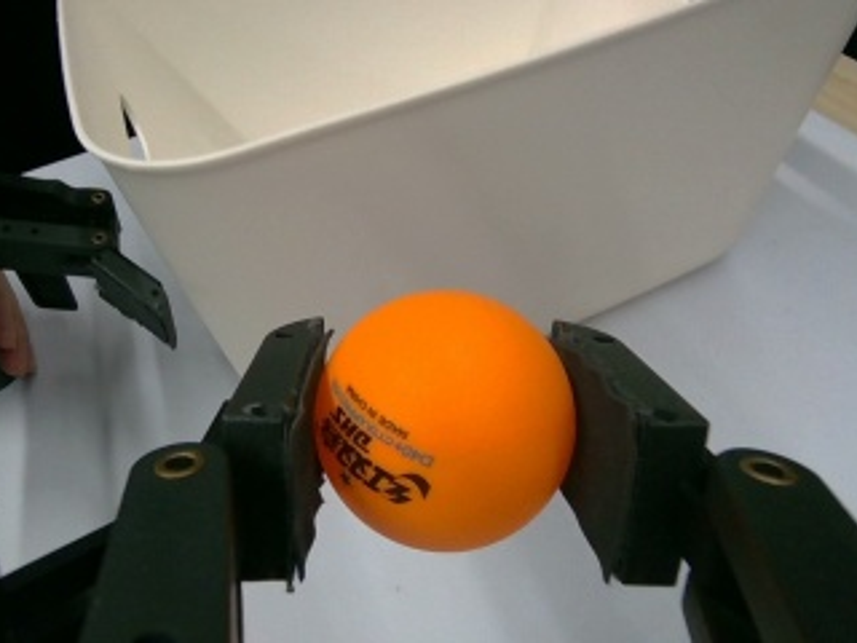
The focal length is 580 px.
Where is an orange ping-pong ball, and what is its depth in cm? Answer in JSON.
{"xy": [443, 413], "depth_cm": 6.3}
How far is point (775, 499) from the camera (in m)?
0.06
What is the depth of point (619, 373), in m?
0.08
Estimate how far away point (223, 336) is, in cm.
20.3
